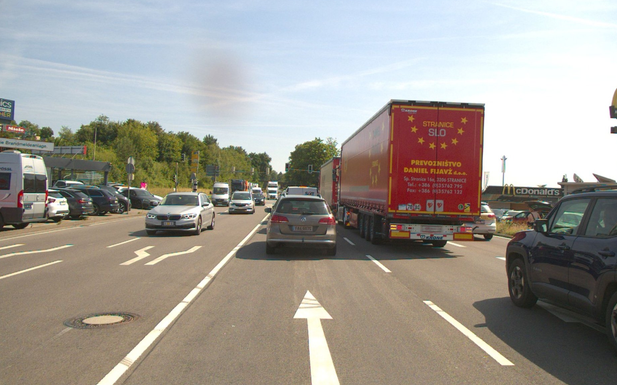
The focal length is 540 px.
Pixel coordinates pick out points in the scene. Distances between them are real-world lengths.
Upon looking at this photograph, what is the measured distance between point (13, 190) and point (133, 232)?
426 centimetres

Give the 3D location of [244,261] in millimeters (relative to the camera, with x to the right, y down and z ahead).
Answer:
(-1373, 1439, 11698)

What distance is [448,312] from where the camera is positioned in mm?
7070

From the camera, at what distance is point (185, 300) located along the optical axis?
749cm

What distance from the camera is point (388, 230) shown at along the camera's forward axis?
48.2ft

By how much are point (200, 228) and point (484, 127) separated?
10623 mm

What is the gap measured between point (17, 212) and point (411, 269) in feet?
48.0

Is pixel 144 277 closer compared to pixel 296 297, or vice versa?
pixel 296 297

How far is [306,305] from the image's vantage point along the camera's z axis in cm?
736

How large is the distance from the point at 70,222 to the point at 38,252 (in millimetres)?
12262

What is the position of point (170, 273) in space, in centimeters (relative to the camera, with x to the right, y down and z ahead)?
(-254, 143, 997)

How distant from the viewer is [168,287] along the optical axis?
8.52 meters

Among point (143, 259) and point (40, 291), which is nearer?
point (40, 291)

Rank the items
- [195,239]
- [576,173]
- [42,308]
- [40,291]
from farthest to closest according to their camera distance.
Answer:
[576,173] > [195,239] > [40,291] > [42,308]

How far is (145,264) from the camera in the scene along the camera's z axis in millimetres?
11301

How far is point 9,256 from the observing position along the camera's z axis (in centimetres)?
1243

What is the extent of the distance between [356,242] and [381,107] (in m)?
4.67

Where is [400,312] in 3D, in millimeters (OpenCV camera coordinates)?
(1197, 1494, 7026)

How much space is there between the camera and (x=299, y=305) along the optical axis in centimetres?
742

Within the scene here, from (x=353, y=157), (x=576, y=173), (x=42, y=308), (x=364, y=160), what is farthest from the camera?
(x=576, y=173)

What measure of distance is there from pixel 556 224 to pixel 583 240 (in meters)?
0.71

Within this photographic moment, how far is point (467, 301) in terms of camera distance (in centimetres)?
782

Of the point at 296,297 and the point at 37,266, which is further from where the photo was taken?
the point at 37,266
